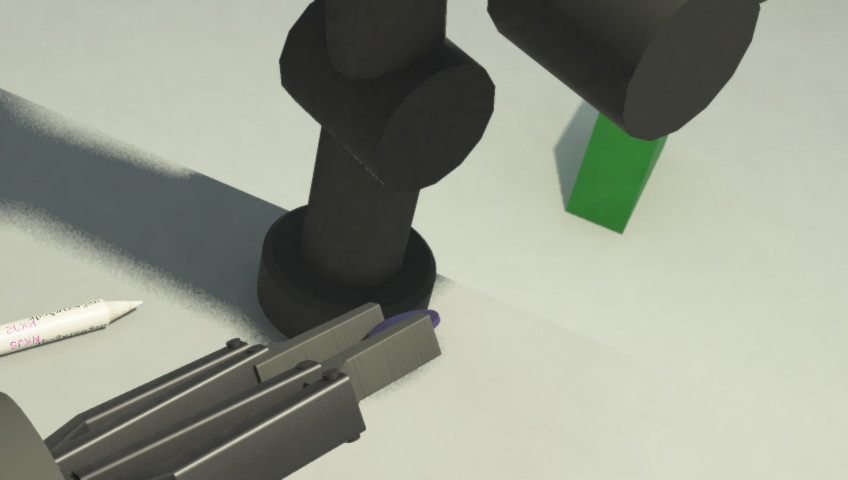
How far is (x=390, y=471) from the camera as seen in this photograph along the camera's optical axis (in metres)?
0.607

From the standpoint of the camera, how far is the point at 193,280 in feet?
2.226

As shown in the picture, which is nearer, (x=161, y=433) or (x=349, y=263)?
(x=161, y=433)

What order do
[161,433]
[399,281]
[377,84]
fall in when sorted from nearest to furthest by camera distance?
1. [161,433]
2. [377,84]
3. [399,281]

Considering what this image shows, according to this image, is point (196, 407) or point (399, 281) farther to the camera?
point (399, 281)

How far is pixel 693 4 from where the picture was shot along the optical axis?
44.4cm

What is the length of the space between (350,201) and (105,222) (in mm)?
164

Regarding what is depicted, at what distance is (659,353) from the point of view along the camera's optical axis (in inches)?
80.68

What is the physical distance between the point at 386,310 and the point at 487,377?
0.223 ft

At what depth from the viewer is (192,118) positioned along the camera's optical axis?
2278mm

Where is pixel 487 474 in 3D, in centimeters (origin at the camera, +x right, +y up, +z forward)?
(3.1, -11.3, 61.7)

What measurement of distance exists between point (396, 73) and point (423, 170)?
55 mm

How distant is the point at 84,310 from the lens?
0.628 meters

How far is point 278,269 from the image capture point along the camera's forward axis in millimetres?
646

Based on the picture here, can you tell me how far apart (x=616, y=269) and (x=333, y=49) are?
65.72 inches

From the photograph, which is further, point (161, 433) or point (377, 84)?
point (377, 84)

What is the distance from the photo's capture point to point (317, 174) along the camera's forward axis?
2.041 feet

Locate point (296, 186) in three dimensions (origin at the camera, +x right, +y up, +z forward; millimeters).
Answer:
(-217, 91, 2191)

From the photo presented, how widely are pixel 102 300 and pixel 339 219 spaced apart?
0.413 ft

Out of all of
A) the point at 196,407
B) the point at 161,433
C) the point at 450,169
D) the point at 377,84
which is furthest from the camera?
the point at 450,169

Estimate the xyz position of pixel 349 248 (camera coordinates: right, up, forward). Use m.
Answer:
(-0.037, -0.004, 0.631)

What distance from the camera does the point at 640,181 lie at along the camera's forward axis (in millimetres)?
2185

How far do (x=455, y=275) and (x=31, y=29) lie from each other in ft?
3.109
